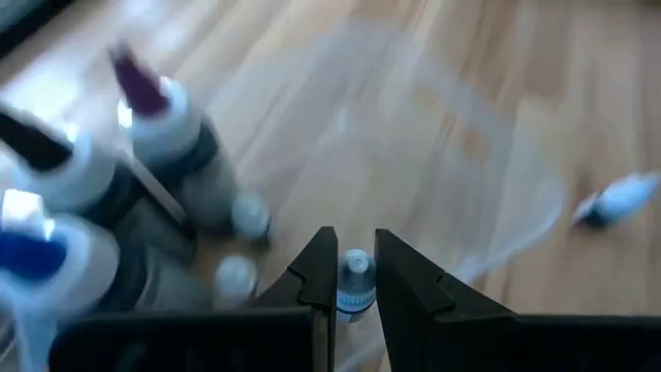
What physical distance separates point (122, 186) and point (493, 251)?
204 millimetres

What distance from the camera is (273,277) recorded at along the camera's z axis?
0.200m

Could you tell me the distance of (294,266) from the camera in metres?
0.078

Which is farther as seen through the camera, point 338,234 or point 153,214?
point 338,234

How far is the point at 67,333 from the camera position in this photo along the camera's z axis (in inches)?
1.36

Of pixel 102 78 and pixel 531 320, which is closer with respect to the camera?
pixel 531 320

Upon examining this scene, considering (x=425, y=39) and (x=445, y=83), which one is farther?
(x=425, y=39)

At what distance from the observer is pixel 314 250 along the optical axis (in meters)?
0.088

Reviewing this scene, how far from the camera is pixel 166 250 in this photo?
162 mm

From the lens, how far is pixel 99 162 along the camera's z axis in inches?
5.05

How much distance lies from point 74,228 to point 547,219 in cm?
25.2

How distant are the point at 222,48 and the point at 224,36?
0.053 ft

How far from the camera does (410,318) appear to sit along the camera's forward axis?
72 mm

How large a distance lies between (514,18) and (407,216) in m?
0.248

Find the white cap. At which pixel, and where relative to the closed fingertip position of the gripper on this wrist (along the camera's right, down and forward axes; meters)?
(355, 265), offset (-0.003, 0.004, -0.009)

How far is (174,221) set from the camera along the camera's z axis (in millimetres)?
171

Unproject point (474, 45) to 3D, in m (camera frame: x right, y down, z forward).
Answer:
(0.129, -0.131, 0.302)

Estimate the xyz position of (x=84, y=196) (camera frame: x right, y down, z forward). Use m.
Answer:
(-0.093, 0.003, 0.124)
